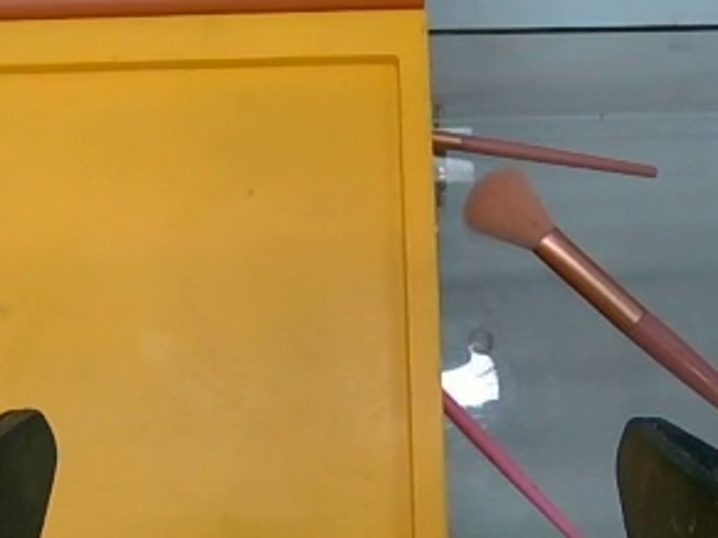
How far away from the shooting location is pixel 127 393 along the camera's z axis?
0.244 m

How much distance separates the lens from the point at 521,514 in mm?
453

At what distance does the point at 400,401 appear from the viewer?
0.787 ft

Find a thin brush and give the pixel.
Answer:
(551,156)

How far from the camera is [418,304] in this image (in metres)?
0.244

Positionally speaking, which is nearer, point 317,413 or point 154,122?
point 317,413

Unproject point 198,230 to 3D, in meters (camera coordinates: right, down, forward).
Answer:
(-0.042, -0.010, 0.255)

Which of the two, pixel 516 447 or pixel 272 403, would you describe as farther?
pixel 516 447

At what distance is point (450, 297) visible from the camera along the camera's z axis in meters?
0.483

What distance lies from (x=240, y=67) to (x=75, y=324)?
0.082 meters

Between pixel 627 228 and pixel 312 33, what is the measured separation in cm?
27.0

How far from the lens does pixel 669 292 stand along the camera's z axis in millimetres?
478

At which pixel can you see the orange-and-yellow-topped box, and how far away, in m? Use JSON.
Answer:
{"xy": [13, 280], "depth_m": 0.252}

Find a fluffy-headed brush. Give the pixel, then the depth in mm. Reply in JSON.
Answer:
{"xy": [603, 294], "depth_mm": 304}

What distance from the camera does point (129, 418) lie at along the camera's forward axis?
0.242 m

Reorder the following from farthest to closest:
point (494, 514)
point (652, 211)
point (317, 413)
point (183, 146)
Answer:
point (652, 211)
point (494, 514)
point (183, 146)
point (317, 413)

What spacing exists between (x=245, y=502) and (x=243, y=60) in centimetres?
11.7

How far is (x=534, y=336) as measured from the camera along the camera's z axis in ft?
1.563

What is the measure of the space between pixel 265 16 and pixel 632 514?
178mm

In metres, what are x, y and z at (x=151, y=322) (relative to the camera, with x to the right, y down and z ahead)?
(-0.053, 0.014, 0.249)
